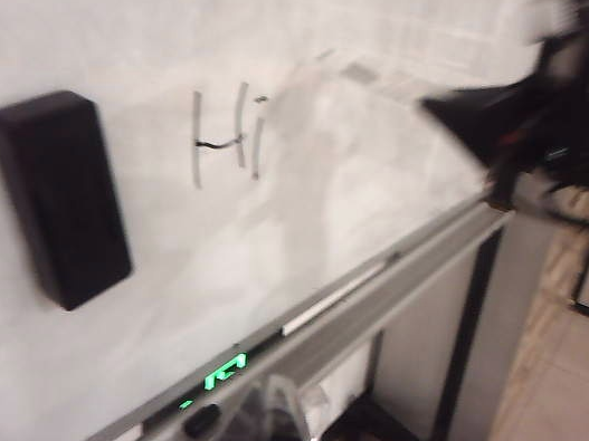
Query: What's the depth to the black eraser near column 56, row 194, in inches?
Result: Somewhere near 10.9 in.
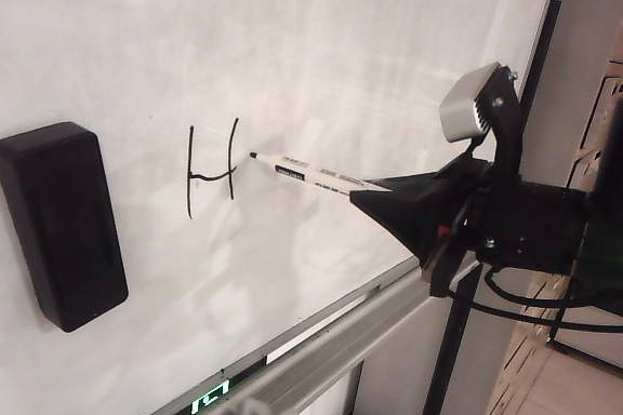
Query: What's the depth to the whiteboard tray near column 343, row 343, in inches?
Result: Somewhere near 26.0 in.
